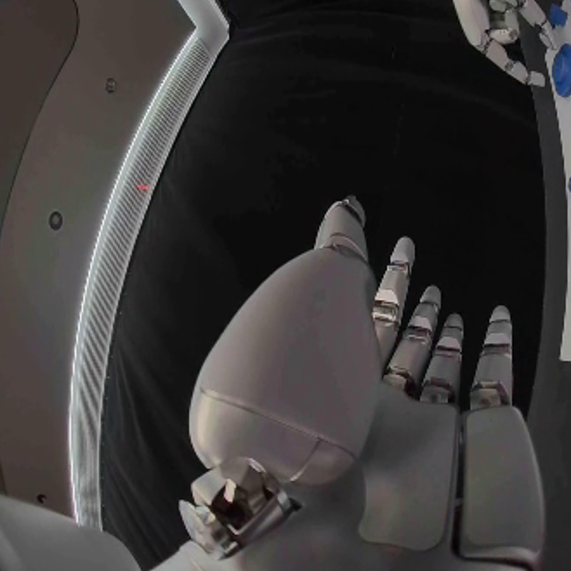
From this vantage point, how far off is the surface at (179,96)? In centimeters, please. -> 112.7 cm
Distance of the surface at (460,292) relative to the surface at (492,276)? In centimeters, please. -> 9.1 cm
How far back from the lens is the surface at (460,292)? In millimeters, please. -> 477 mm
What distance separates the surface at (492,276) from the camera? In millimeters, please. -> 440 mm
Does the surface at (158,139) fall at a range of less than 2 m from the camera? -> yes
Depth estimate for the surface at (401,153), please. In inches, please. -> 23.5 in
